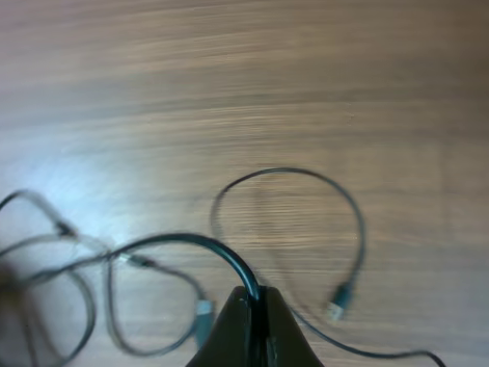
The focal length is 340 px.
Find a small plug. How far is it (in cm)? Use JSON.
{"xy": [337, 305], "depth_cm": 31.0}
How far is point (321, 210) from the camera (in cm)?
33.2
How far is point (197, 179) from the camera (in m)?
0.353
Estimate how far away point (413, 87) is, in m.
0.352
